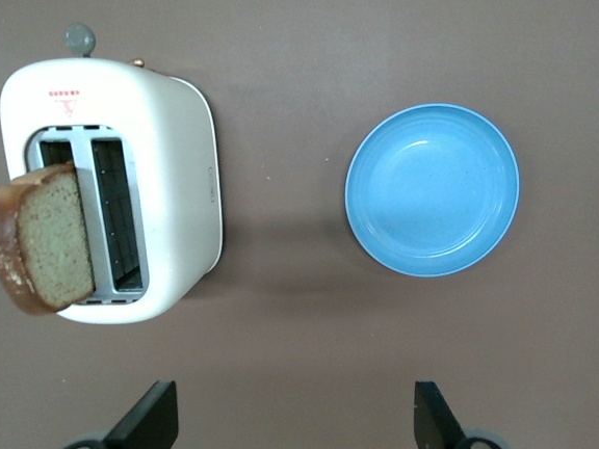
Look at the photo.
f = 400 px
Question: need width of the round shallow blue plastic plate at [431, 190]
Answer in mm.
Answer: 196 mm

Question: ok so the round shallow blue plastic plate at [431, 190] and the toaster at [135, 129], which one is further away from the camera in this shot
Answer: the round shallow blue plastic plate

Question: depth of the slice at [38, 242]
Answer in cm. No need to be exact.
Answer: 28 cm

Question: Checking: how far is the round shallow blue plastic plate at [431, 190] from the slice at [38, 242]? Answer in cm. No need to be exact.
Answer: 39 cm

